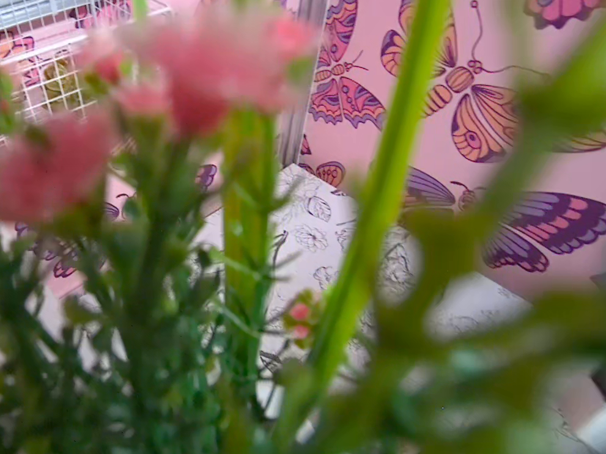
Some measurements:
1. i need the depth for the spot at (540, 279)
73.8 centimetres.
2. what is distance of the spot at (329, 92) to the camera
80.6 centimetres.
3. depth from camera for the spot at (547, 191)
67.9 centimetres.
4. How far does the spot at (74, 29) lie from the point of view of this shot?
40.8 centimetres.
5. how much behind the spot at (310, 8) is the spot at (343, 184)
14.5 centimetres.
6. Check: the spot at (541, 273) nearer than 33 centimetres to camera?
No.
